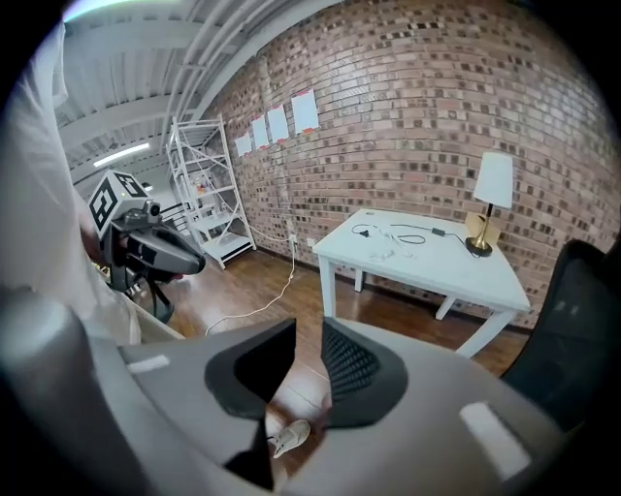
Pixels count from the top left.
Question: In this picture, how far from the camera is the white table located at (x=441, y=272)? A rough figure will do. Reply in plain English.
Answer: The image puts the white table located at (x=441, y=272) at a depth of 0.4m.

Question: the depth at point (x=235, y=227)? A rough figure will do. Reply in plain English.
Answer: The image puts point (x=235, y=227) at a depth of 2.4m.

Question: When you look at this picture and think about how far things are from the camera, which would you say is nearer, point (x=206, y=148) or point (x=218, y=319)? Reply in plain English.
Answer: Of point (x=206, y=148) and point (x=218, y=319), nearest the camera position is point (x=218, y=319).

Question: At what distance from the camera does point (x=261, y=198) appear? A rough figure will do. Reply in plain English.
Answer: The image puts point (x=261, y=198) at a depth of 1.6m.

